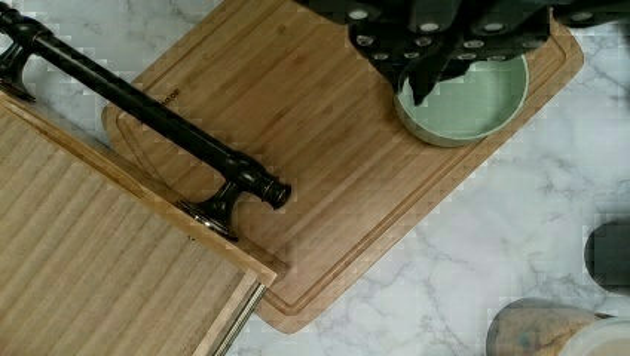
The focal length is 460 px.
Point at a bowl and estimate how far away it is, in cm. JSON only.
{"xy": [476, 104], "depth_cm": 44.1}
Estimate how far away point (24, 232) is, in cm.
42.9
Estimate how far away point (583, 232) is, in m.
0.443
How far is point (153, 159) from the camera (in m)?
0.451
